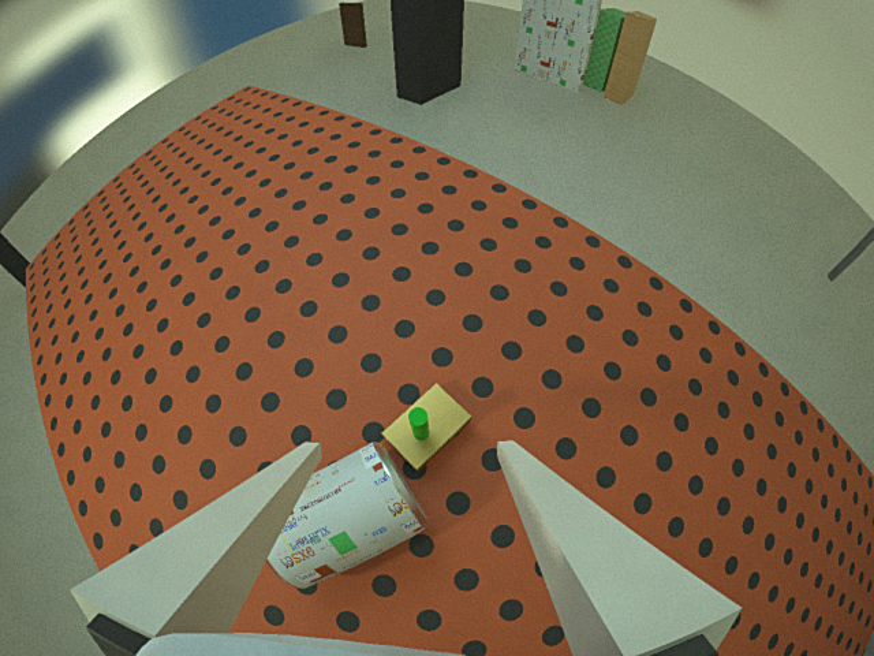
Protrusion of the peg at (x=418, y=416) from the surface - 5.3 centimetres
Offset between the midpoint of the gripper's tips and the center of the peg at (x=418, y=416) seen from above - 3.5 centimetres
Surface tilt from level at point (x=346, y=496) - 9 degrees
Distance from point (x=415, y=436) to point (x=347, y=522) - 9.0 centimetres
